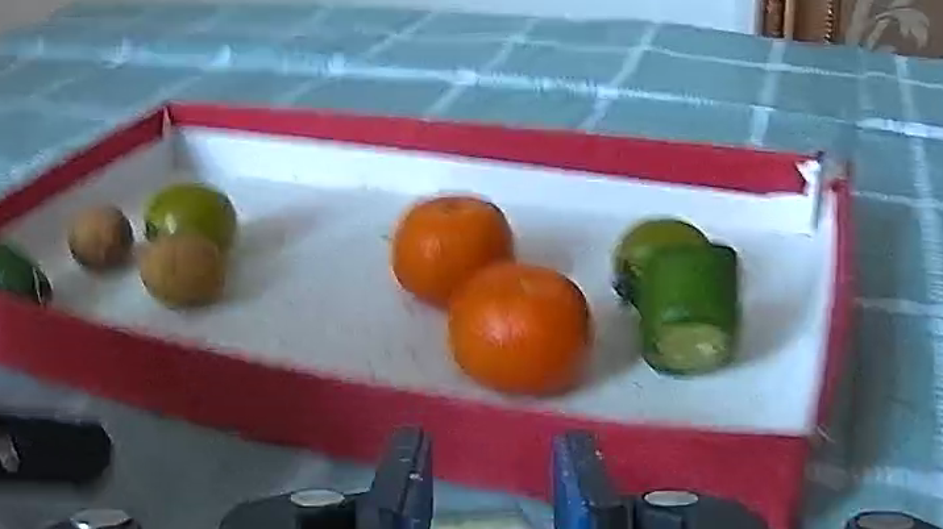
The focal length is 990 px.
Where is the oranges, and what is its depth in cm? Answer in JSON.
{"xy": [519, 328], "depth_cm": 28.4}
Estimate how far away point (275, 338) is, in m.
0.328
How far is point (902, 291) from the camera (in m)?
0.352
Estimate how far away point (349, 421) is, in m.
0.257
